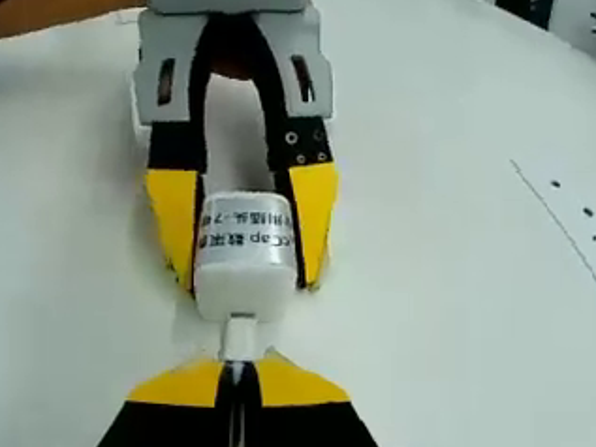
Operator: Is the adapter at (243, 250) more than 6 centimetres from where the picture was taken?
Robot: Yep.
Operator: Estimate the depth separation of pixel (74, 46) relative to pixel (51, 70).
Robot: 6.1 centimetres behind.
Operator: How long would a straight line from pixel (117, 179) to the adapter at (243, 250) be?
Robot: That's roughly 11.8 centimetres.
